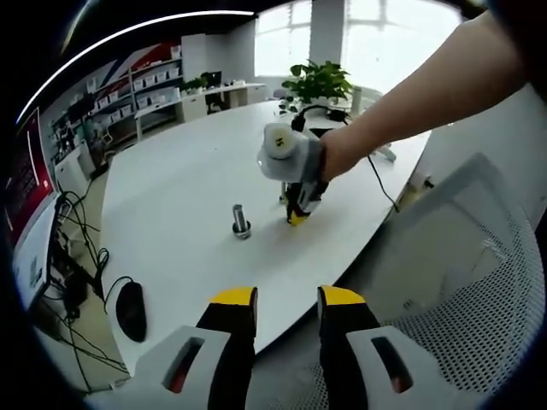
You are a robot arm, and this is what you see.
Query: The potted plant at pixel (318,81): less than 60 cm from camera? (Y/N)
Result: N
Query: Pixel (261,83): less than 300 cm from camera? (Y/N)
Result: N
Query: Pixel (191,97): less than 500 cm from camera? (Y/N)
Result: Y
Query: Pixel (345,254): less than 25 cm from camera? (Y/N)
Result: N
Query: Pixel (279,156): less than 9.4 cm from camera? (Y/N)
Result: N
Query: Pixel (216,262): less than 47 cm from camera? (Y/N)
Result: Y
